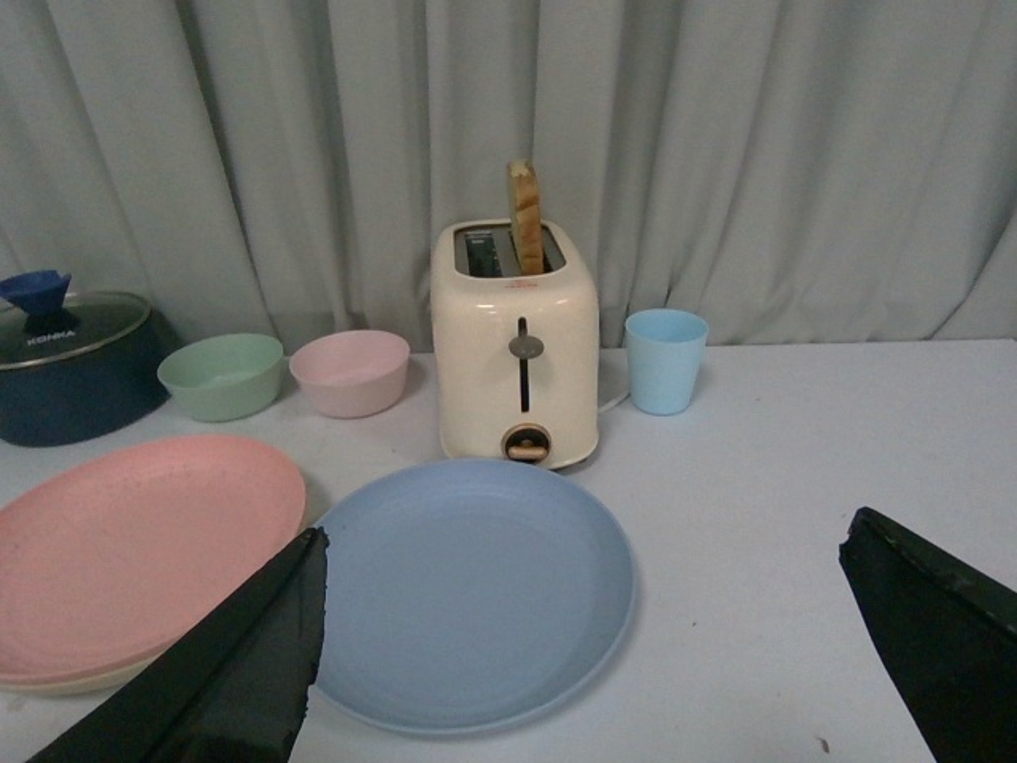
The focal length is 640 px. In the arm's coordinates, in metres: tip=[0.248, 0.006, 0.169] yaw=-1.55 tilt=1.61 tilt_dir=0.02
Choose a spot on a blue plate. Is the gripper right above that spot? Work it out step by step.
Blue plate: at (482, 595)
Where the gripper would land: below the picture
Offset right in the picture ≈ -0.035 m
Offset up in the picture ≈ 0.230 m
Picture right, in the arm's axes = (cos(yaw), sin(yaw)) = (cos(-1.55), sin(-1.55)) = (0.021, -1.000)
Picture up, in the arm's axes = (-sin(yaw), cos(yaw)) = (1.000, 0.021)
Move = offset right × picture right + offset up × picture up = -0.035 × (0.021, -1.000) + 0.230 × (1.000, 0.021) = (0.229, 0.040) m
New position = tip + move = (0.248, 0.006) + (0.229, 0.040) = (0.477, 0.046) m
Distance to move = √(0.229² + 0.040²) = 0.232 m
Lined up (within 0.02 m)? 0.232 ≥ 0.02, so no
